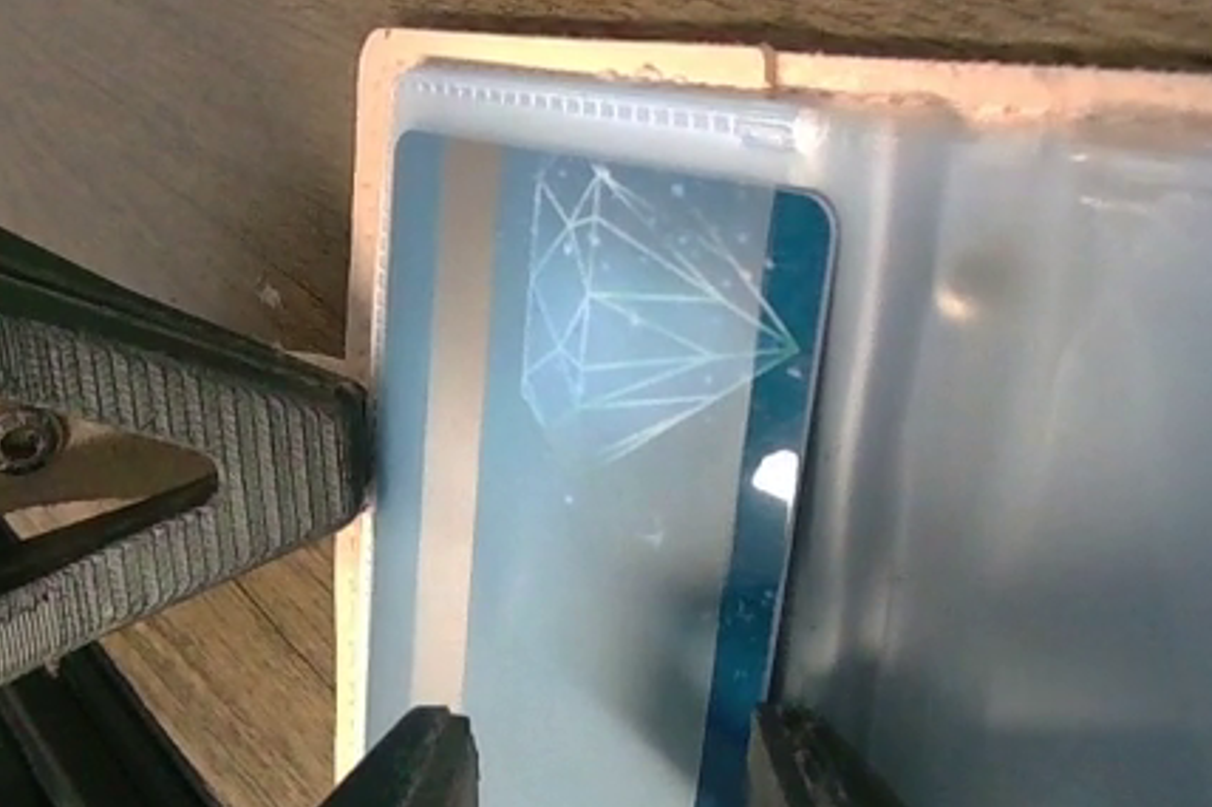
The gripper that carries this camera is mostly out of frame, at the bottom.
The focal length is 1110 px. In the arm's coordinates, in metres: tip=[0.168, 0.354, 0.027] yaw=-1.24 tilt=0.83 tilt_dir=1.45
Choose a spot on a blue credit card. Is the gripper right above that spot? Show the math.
Blue credit card: at (604, 547)
Where the gripper would land: (678, 746)
Offset right in the picture ≈ -0.009 m
Offset up in the picture ≈ 0.018 m
Picture right, in the arm's axes = (cos(yaw), sin(yaw)) = (cos(-1.24), sin(-1.24)) = (0.325, -0.946)
Picture up, in the arm's axes = (-sin(yaw), cos(yaw)) = (0.946, 0.325)
Move = offset right × picture right + offset up × picture up = -0.009 × (0.325, -0.946) + 0.018 × (0.946, 0.325) = (0.014, 0.014) m
New position = tip + move = (0.168, 0.354) + (0.014, 0.014) = (0.182, 0.368) m
Length of the move = √(0.014² + 0.014²) = 0.01980 m
Lined up (within 0.02 m)? 0.01980 < 0.02, so yes
